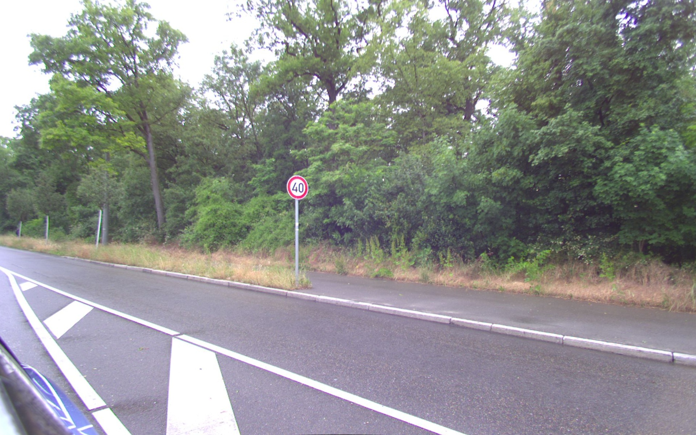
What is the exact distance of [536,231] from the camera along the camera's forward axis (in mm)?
11675

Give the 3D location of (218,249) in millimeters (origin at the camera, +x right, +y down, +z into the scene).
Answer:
(-6941, 1813, 20277)

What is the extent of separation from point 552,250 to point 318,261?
864cm

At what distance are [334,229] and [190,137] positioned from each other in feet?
54.2

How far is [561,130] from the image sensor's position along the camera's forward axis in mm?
9106

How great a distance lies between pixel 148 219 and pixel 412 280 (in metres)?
27.4

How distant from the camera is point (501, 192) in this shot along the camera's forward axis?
11.3 metres

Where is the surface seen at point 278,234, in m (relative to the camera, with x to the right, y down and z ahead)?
(-3.17, 0.90, 18.05)

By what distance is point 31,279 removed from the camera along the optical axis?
35.5 ft

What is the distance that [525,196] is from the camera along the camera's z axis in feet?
35.5

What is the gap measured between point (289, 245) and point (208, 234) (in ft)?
19.7

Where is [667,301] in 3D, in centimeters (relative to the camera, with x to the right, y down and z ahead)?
(684, 175, 762)

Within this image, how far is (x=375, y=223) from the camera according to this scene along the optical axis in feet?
49.8

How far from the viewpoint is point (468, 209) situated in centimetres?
1223

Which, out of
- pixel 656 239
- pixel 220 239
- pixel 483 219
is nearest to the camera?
pixel 656 239

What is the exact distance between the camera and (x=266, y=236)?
18.6m

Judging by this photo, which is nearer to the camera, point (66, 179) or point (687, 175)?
point (687, 175)

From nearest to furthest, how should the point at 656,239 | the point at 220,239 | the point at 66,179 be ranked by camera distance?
1. the point at 656,239
2. the point at 220,239
3. the point at 66,179

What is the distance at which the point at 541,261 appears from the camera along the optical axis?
1123cm

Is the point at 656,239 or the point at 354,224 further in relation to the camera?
the point at 354,224

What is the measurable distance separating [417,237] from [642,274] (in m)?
6.34

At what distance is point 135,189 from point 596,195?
1272 inches
